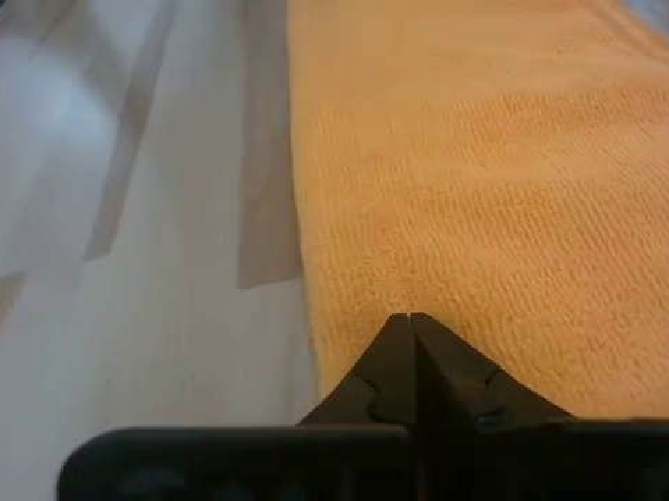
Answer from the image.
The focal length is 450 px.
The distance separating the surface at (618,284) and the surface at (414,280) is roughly 0.05 meters.
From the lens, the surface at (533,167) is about 0.13 meters away.
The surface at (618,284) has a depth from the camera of 0.10 meters.
